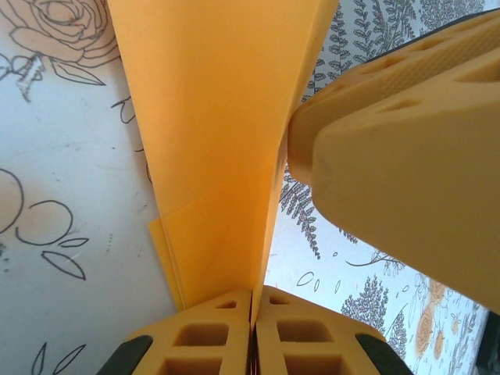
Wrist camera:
Along the tool axis, the orange-yellow paper sheet located at column 217, row 69 sits beyond the tool tip by 9 millimeters.
To be in line with the orange-yellow paper sheet located at column 217, row 69, the fingertips should slide 9 millimeters left.
From the wrist cam's viewpoint, getting the tool on the orange-yellow paper sheet located at column 217, row 69 means going up.
